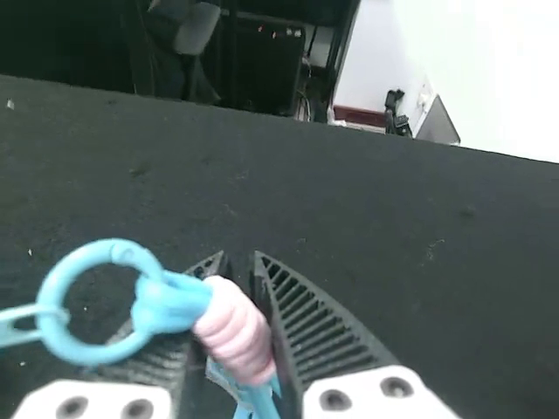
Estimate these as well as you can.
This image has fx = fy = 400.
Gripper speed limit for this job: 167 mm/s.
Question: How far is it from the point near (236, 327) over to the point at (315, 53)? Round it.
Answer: 1.82m.

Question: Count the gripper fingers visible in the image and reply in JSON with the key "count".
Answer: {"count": 2}

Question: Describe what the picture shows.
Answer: Seen from the wrist or gripper camera, two black ribbed fingers with white mounts hold a light blue cord-like item with a ring and a pink coiled section over a black surface, with dark equipment and a white area in the background.

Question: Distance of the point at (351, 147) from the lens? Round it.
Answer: 0.37m.

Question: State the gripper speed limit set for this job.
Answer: 167 mm/s

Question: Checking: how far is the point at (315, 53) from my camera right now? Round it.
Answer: 1.77m.

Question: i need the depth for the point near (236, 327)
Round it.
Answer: 0.10m.

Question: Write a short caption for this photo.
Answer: A gripper holds a light blue and pink item with a ring above a dark surface.

